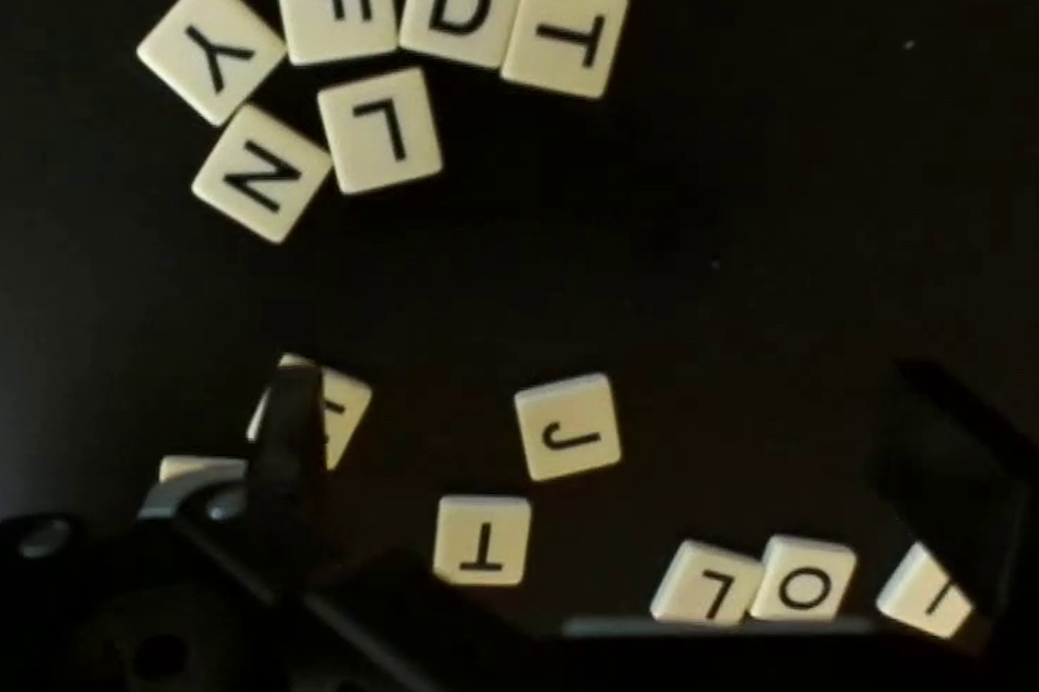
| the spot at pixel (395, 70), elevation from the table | 0 mm |
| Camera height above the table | 183 mm |
